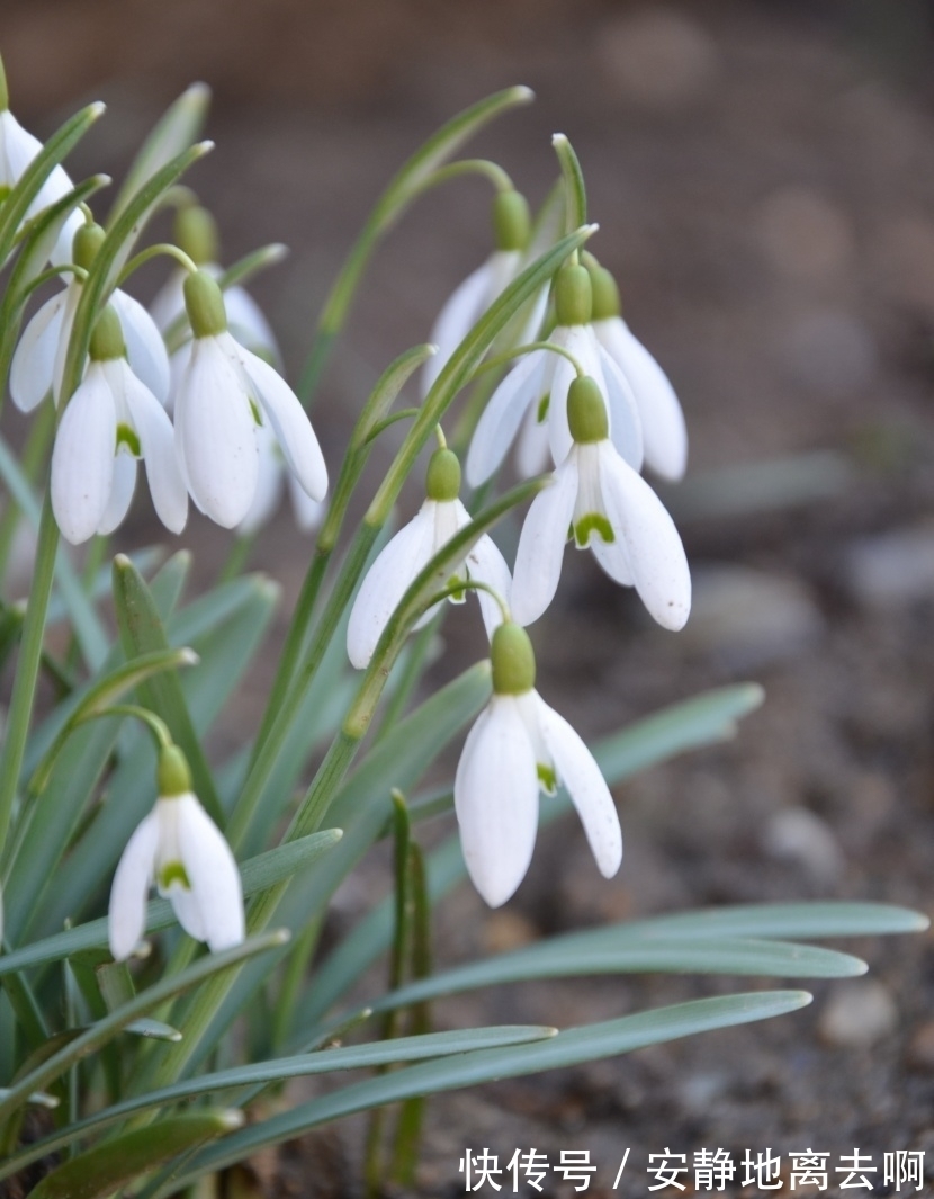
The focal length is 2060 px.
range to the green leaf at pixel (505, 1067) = 0.252 m
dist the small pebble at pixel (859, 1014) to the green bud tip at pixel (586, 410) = 0.149 m
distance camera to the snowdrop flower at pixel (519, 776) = 0.223 m
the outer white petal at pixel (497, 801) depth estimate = 0.223 m
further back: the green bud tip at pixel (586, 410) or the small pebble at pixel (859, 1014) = The small pebble
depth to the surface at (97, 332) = 0.235 m
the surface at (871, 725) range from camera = 0.424 m
